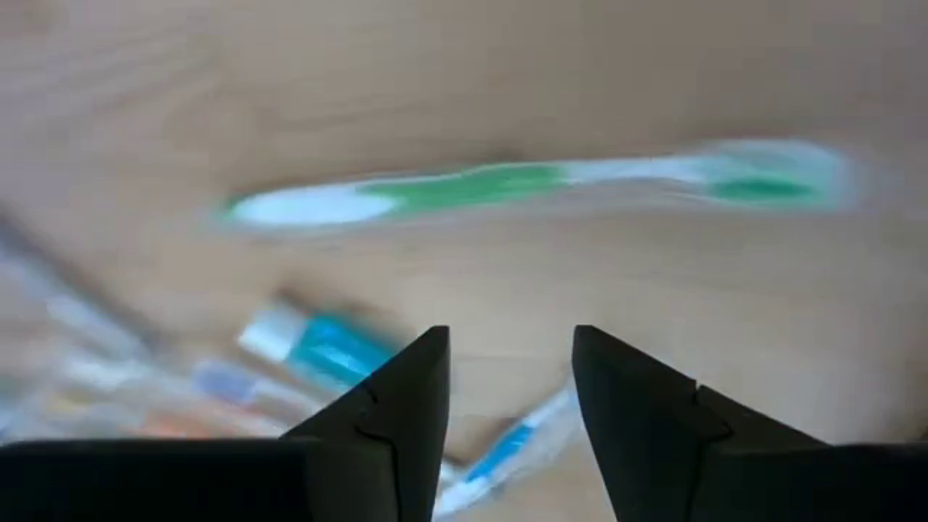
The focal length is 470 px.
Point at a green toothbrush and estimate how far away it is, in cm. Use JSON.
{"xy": [785, 174], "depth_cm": 12.6}
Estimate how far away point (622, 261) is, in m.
0.158
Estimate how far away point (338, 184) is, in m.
0.156
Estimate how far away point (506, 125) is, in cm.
13.2
